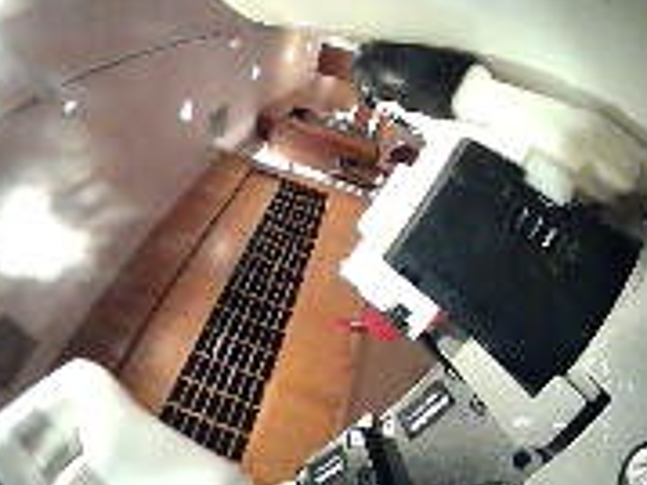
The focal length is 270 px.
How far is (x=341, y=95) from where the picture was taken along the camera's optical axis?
571.3 cm

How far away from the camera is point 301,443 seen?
7.925ft

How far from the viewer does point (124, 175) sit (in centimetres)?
236.5

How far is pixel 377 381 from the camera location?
92.97 inches

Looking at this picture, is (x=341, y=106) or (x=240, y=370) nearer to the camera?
(x=240, y=370)

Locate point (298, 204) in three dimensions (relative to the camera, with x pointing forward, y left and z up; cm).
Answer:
(427.8, 38.8, 59.8)

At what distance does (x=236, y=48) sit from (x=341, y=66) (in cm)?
278.0

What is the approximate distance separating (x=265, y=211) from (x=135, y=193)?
1866 mm

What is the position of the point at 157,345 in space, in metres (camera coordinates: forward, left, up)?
(2.550, 1.789, -1.136)

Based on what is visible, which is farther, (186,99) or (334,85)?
(334,85)

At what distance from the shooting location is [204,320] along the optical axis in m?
2.882

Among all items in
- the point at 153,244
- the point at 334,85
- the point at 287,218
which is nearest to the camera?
the point at 153,244

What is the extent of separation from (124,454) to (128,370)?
121.27 inches

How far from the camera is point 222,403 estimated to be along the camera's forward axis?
8.197 ft

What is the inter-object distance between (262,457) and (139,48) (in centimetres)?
405.0

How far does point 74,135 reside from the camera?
1.571m

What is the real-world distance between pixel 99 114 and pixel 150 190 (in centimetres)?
124.0

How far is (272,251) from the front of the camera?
12.087 ft

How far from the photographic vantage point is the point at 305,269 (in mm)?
3657

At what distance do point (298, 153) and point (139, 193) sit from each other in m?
3.103

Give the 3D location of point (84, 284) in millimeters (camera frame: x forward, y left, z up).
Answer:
(2265, 2534, -447)

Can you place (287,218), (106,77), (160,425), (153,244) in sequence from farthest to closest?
1. (287,218)
2. (153,244)
3. (106,77)
4. (160,425)
